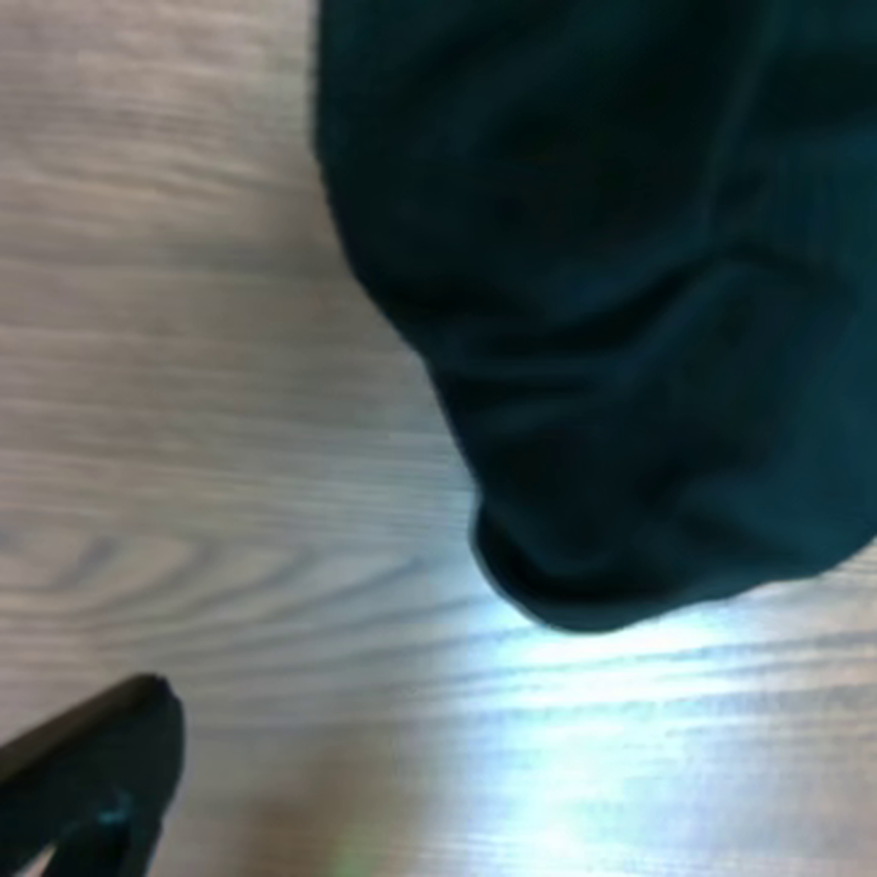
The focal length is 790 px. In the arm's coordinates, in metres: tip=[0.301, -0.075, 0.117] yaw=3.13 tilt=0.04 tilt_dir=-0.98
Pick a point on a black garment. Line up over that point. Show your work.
Black garment: at (749, 230)
Going straight down, the gripper lands at: (554, 378)
Error right in the picture ≈ 0.047 m
Error up in the picture ≈ 0.039 m
Picture right, in the arm's axes = (cos(yaw), sin(yaw)) = (cos(3.13), sin(3.13)) = (-1.000, 0.012)
Picture up, in the arm's axes = (-sin(yaw), cos(yaw)) = (-0.012, -1.000)
Move = error right × picture right + error up × picture up = 0.047 × (-1.000, 0.012) + 0.039 × (-0.012, -1.000) = (-0.047, -0.038) m
Goal = tip + move = (0.301, -0.075) + (-0.047, -0.038) = (0.254, -0.113) m
Distance to move = √((-0.047)² + (-0.038)²) = 0.060 m
Lined up to begin with (within 0.02 m)? 0.060 ≥ 0.02, so no
